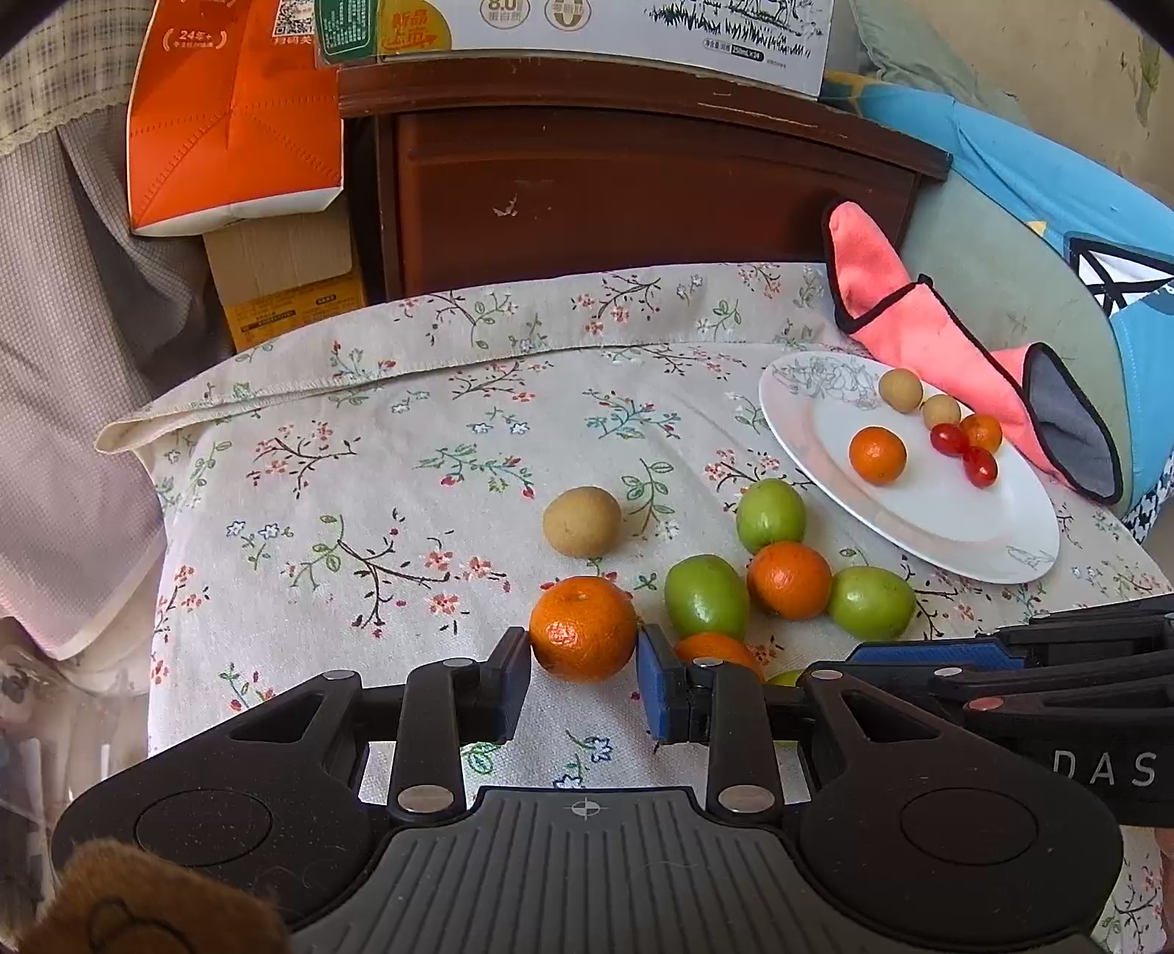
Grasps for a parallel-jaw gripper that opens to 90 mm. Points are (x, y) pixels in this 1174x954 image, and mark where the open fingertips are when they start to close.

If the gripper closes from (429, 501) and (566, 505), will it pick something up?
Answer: No

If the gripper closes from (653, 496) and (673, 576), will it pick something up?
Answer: No

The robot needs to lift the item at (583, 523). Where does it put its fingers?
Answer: [[507, 534], [650, 534]]

